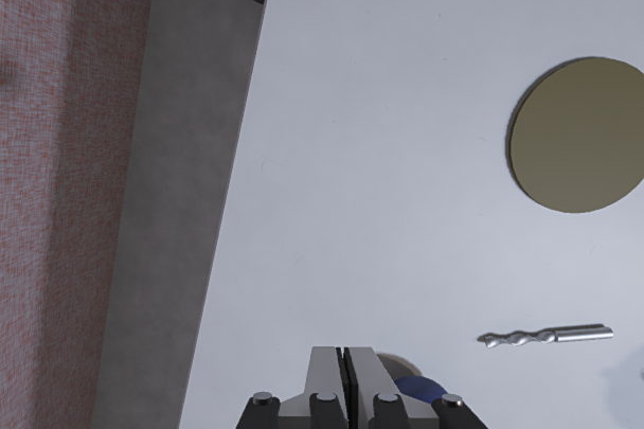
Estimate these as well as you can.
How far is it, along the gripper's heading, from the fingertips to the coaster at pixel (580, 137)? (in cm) 14 centimetres
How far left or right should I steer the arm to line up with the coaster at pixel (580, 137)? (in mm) Right by 169 millimetres
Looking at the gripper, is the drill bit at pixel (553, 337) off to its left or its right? Right
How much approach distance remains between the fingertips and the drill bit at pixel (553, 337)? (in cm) 17 centimetres
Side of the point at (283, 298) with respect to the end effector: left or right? Left
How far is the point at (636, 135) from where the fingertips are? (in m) 0.27 metres
